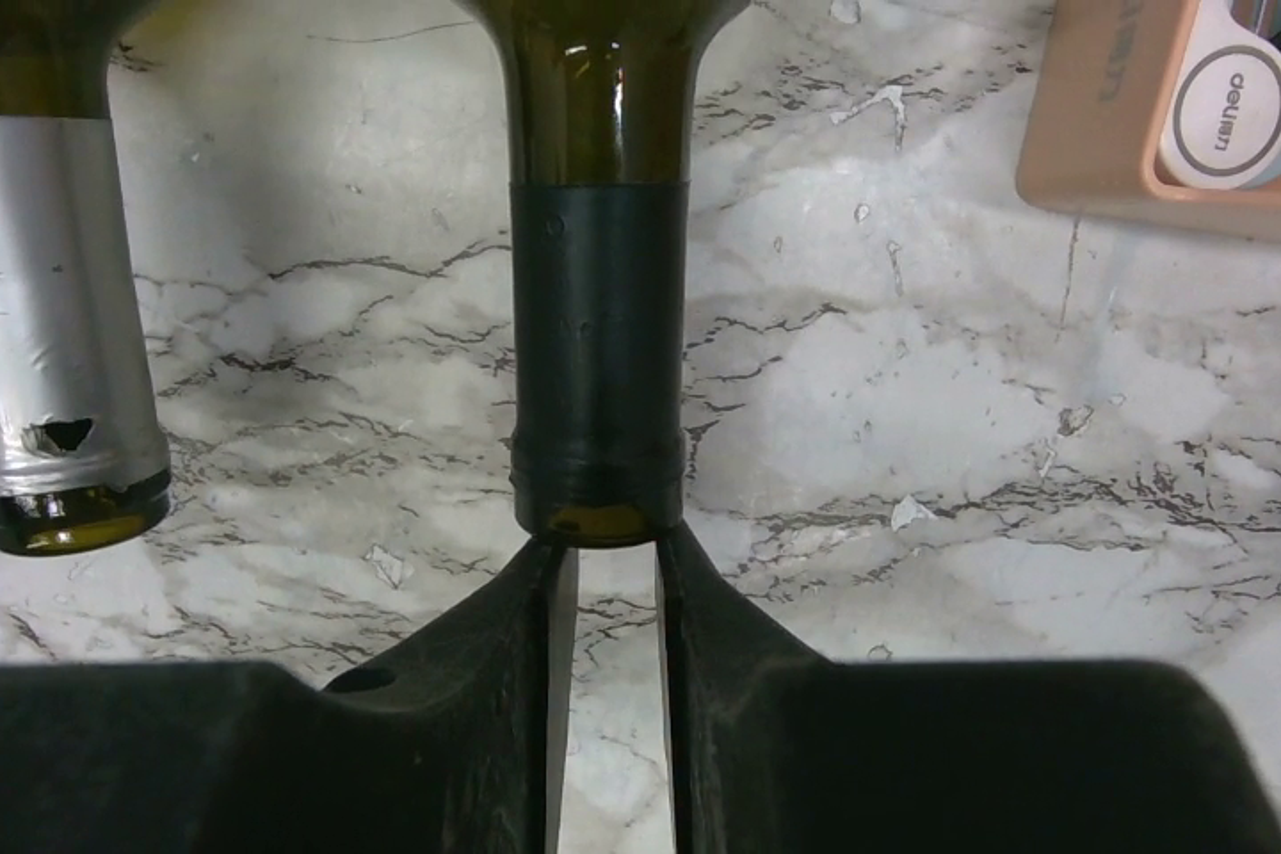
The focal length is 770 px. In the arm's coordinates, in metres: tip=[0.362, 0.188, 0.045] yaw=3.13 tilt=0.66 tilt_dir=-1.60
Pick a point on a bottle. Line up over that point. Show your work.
Bottle: at (8, 212)
Going straight down, the gripper lands at: (624, 487)
Error right in the image ≈ -0.087 m
Error up in the image ≈ 0.059 m
Image right, in the arm's axes = (cos(yaw), sin(yaw)) = (cos(3.13), sin(3.13)) = (-1.000, 0.012)
Image up, in the arm's axes = (-sin(yaw), cos(yaw)) = (-0.012, -1.000)
Move = error right · image right + error up · image up = -0.087 · (-1.000, 0.012) + 0.059 · (-0.012, -1.000) = (0.086, -0.060) m
Goal = tip + move = (0.362, 0.188) + (0.086, -0.060) = (0.448, 0.128) m
Length of the move = √(0.086² + (-0.060)²) = 0.105 m
Lined up already (within 0.02 m)? 0.105 ≥ 0.02, so no
